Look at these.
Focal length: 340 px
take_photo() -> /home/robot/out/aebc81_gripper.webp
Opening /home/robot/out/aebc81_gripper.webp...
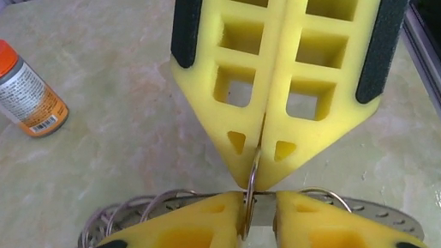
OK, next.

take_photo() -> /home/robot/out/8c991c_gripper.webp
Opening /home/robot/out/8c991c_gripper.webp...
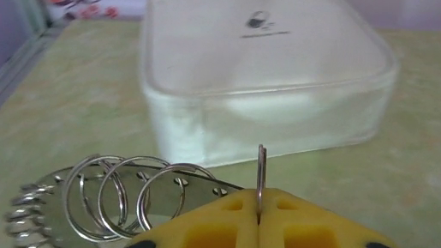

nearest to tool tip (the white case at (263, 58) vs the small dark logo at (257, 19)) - The white case.
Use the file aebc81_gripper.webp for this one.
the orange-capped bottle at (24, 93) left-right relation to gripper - Left.
